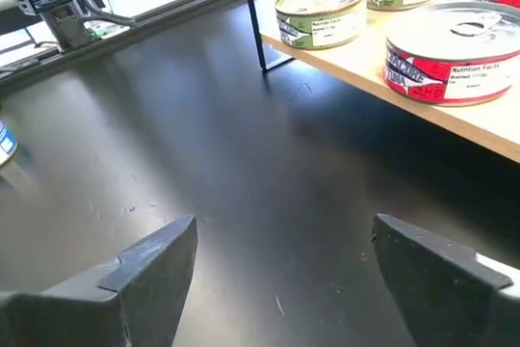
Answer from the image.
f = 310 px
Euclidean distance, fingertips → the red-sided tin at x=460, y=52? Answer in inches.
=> It measures 6.4in.
